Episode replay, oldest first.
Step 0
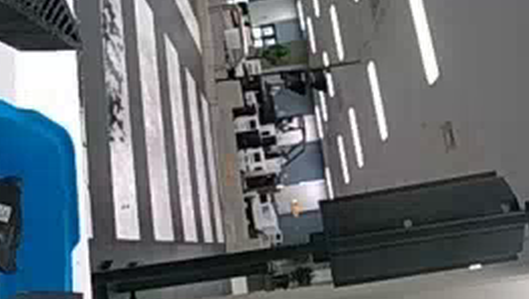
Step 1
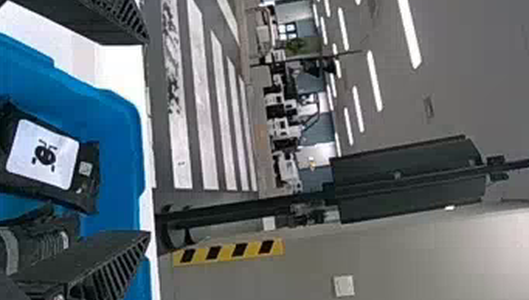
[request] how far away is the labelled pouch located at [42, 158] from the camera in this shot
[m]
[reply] roughly 0.35 metres
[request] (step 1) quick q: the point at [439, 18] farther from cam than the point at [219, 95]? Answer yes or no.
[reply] no
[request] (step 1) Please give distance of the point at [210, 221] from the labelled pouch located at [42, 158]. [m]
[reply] roughly 2.19 metres
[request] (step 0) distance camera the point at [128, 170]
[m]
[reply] roughly 2.96 metres
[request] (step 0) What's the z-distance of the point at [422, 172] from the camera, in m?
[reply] roughly 5.35 metres
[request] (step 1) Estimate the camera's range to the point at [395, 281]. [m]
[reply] roughly 2.23 metres
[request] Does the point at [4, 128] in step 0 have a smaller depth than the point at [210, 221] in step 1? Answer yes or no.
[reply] yes
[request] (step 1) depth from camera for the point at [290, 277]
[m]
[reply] roughly 2.33 metres
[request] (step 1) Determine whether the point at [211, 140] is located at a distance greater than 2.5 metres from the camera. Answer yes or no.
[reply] yes
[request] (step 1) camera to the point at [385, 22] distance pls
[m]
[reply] roughly 5.40 metres
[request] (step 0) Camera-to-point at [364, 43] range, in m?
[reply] roughly 6.73 metres
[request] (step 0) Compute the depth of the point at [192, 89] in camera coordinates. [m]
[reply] roughly 5.86 metres
